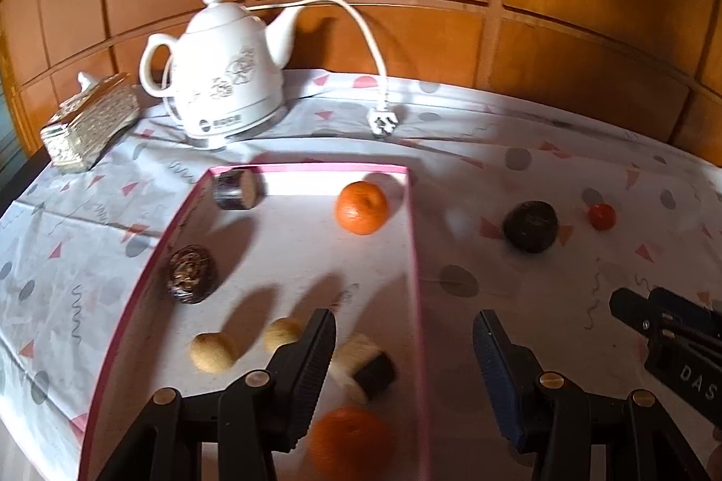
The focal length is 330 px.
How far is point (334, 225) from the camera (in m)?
0.26
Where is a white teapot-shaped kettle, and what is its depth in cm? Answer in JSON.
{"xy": [229, 58], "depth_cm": 29.1}
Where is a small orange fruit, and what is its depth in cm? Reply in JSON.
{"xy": [362, 205], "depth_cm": 22.9}
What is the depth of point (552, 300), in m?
0.22
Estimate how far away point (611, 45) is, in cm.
36.3
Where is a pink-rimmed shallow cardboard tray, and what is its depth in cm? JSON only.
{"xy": [285, 260], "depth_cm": 22.6}
